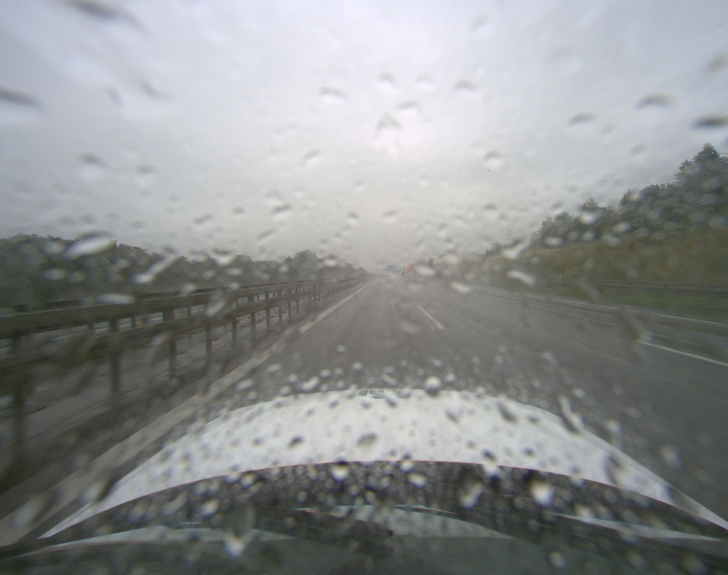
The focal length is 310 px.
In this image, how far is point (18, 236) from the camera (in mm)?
28160

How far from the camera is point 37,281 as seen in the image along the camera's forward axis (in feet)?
89.7

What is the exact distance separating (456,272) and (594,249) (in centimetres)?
1315

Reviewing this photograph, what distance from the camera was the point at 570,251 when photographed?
32.1 metres

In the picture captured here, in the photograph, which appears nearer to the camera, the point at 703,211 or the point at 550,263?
the point at 703,211

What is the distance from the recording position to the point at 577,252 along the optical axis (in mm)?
30708

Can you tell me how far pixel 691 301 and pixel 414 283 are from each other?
19.9 meters

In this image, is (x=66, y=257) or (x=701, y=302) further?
(x=66, y=257)

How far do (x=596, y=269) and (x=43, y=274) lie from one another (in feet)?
150

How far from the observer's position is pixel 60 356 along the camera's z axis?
412cm

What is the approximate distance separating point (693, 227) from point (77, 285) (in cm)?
4921

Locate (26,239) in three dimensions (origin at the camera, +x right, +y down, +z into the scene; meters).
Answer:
(-28.83, -4.13, 28.24)

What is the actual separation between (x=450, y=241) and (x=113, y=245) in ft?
122

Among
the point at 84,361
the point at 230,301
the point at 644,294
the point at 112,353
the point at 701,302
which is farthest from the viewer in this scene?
the point at 644,294

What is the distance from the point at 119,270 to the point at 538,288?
140ft

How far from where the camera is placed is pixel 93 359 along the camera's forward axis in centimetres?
449

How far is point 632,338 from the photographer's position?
641 cm

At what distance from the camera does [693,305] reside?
11625 mm

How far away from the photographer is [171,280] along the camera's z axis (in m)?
44.0

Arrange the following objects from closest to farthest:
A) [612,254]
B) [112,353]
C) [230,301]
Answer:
[112,353], [230,301], [612,254]

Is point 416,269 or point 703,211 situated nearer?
point 703,211

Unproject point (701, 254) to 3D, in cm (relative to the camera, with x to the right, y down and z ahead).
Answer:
(1923, -188, 1670)

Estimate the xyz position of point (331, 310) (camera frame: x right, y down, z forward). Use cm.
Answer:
(-132, 92, 1347)
